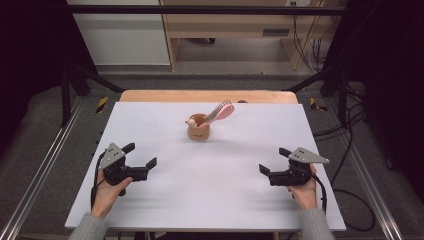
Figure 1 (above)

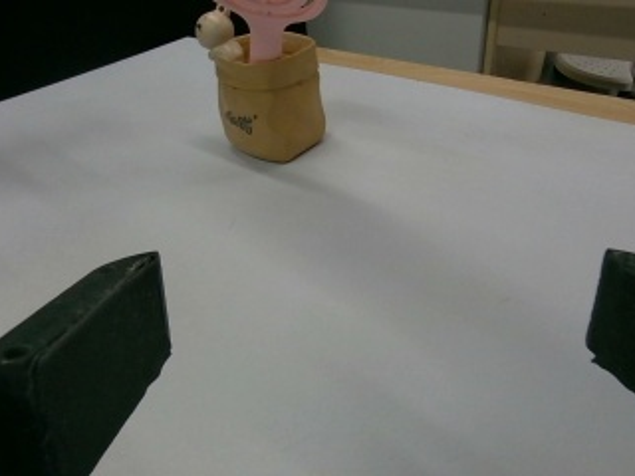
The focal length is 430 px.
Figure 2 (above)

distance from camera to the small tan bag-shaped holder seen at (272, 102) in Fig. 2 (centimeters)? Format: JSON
{"answer_cm": 30.5}
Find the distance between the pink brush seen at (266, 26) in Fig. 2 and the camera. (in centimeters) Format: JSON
{"answer_cm": 27.1}
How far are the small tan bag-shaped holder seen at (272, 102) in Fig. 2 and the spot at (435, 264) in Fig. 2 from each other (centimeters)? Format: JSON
{"answer_cm": 16.3}
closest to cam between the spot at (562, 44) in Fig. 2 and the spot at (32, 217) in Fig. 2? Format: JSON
{"answer": "spot at (32, 217) in Fig. 2"}
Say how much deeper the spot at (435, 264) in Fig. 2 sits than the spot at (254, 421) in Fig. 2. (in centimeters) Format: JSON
{"answer_cm": 5.4}
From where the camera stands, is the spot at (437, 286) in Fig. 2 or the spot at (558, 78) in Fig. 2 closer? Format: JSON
{"answer": "spot at (437, 286) in Fig. 2"}
